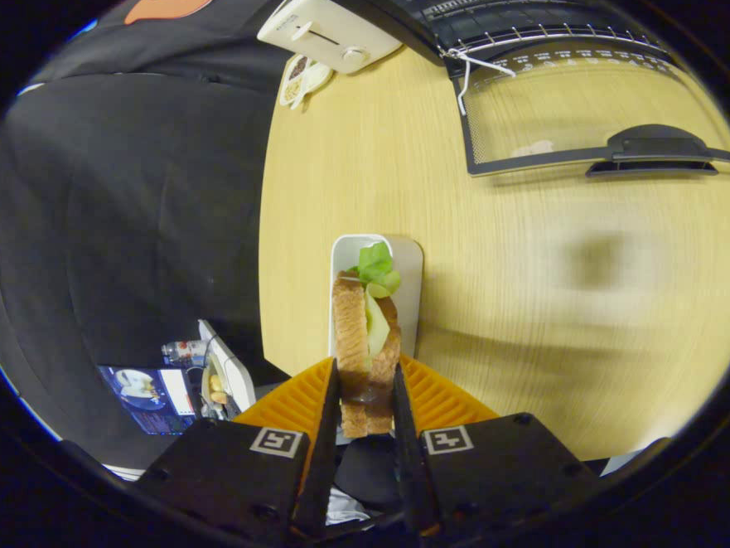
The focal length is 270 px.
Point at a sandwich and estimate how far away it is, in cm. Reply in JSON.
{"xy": [365, 366], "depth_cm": 11.5}
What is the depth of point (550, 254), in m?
0.149
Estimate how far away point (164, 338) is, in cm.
62.8
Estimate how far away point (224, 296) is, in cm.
75.3
